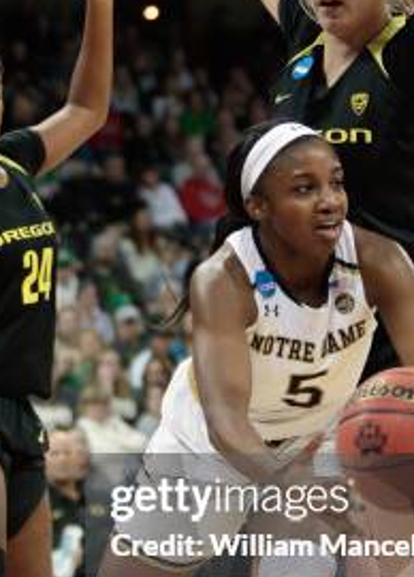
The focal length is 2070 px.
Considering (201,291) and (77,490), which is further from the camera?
(77,490)

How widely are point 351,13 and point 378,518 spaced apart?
3.66ft

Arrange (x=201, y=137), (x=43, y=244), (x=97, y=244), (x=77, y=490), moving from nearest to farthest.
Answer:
(x=43, y=244)
(x=77, y=490)
(x=97, y=244)
(x=201, y=137)

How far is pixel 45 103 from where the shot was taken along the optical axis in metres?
17.0

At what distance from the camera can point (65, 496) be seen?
1029 centimetres

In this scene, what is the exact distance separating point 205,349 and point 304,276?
28 centimetres

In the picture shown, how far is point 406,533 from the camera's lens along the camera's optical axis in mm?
4487

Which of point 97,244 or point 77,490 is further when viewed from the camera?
point 97,244

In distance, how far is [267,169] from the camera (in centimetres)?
437

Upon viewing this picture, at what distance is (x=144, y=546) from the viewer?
447 centimetres

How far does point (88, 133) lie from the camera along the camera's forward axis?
5.62 meters

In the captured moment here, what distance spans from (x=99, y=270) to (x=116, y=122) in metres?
3.18

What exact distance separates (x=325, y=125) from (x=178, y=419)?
0.74 metres

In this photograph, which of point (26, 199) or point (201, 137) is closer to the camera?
point (26, 199)

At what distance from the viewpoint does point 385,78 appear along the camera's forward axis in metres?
4.64

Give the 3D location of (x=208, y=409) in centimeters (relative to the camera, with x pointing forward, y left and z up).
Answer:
(430, 0, -25)

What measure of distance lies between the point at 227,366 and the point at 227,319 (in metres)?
0.10

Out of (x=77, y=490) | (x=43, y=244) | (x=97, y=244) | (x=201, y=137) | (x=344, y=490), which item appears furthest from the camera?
(x=201, y=137)

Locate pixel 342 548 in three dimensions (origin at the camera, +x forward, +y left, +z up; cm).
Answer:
(439, -29, -55)

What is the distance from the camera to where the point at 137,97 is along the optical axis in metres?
18.1

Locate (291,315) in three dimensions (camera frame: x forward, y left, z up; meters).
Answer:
(4.38, -0.18, -0.06)

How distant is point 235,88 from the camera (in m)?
18.7

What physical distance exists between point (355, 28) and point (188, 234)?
1118 centimetres
